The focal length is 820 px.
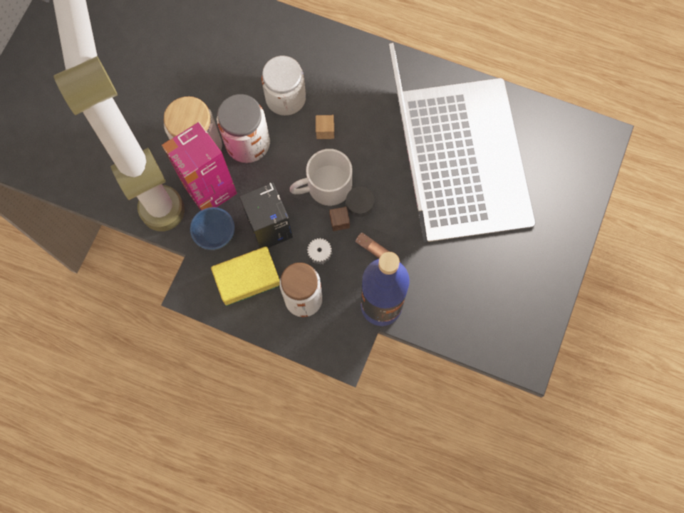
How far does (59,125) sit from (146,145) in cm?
18.0

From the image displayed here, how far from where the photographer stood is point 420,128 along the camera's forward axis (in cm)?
159.7

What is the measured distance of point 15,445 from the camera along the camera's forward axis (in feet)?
7.49

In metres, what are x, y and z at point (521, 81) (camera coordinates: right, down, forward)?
(0.559, -0.546, 2.572)

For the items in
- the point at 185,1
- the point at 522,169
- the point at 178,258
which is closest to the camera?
the point at 522,169

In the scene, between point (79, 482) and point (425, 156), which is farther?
point (79, 482)

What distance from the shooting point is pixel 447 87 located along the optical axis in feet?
5.32

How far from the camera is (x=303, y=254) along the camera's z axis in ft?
5.05

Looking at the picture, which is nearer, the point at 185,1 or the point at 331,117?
the point at 331,117

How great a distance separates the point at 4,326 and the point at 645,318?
1.84 m

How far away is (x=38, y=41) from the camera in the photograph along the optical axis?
1.67m

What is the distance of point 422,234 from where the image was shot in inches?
58.62

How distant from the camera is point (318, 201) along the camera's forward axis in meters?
1.57

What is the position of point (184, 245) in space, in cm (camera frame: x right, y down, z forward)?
(-29.6, -2.1, 155.0)

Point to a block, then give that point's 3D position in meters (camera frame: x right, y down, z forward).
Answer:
(325, 127), at (-0.032, -0.248, 1.577)

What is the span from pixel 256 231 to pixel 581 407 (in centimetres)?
127.3

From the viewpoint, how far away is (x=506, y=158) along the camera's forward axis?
5.181 feet

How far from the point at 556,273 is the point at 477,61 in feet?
4.08
